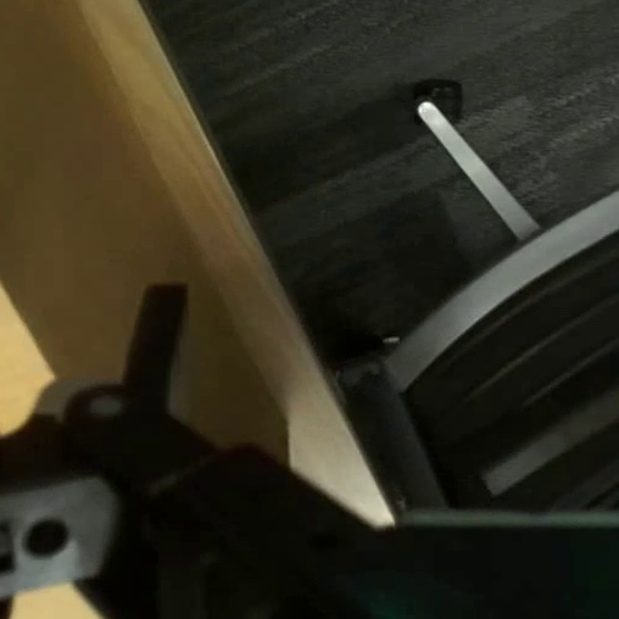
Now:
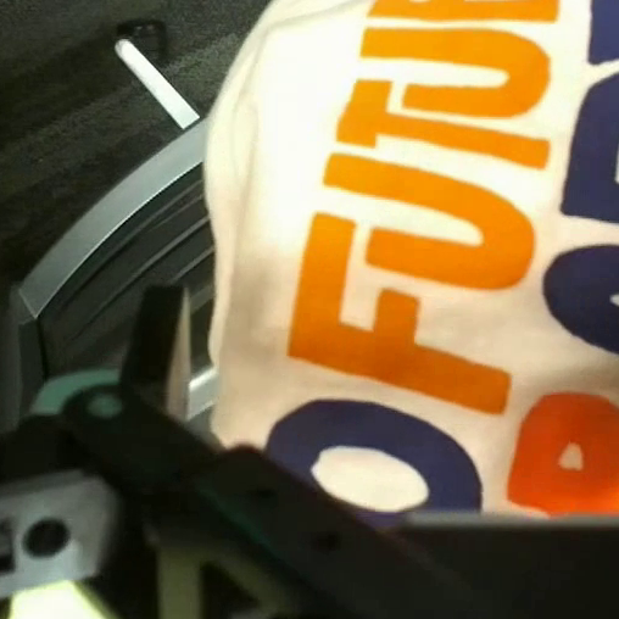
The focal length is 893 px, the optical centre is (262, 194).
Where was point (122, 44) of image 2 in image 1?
[423, 105]
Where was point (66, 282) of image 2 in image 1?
[439, 355]
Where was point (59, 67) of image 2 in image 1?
[349, 123]
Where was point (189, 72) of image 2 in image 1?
[475, 131]
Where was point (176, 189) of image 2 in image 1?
[557, 275]
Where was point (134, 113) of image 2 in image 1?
[417, 170]
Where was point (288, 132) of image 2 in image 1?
out of view
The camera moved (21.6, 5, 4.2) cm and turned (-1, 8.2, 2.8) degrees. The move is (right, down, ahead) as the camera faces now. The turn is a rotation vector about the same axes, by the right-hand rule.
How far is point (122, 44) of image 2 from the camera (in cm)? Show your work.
In image 1: (423, 105)
Lens distortion: small
With the camera's turn undone = (423, 105) rotated by (1, -8.2, -2.8) degrees = (289, 86)
Disparity in x = 289 − 122 = 167 px
Pixels from centre = 289 − 262 = 27 px
Depth = (focal length × move right − pixels from centre × move ahead) / disparity = (893 × 21.6 − 27 × 4.2) / 167 = (19288.8 − 113.4) / 167 = 19175.4 / 167 = 114.8 cm
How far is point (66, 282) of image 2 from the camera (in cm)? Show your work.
In image 1: (439, 355)
Lens distortion: small
With the camera's turn undone = (439, 355) rotated by (1, -8.2, -2.8) degrees = (316, 331)
Disparity in x = 316 − 66 = 250 px
Pixels from centre = 316 − 262 = 54 px
Depth = (focal length × move right − pixels from centre × move ahead) / disparity = (893 × 21.6 − 54 × 4.2) / 250 = (19288.8 − 226.8) / 250 = 19062 / 250 = 76.2 cm
